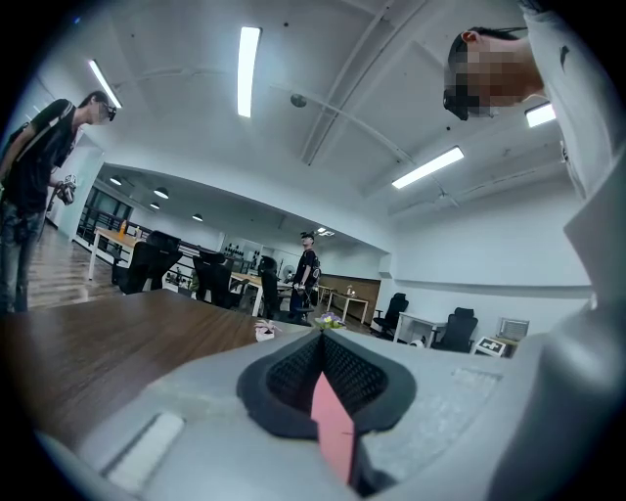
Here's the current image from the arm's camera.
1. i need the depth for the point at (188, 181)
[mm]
Around 2193 millimetres
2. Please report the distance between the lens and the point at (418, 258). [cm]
Around 288.8 centimetres
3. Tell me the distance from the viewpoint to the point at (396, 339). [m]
Around 2.489 metres
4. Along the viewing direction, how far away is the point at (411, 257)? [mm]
Around 3070 millimetres
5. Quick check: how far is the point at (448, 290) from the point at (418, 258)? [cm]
Around 94.3 centimetres
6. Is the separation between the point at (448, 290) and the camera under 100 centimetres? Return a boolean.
False
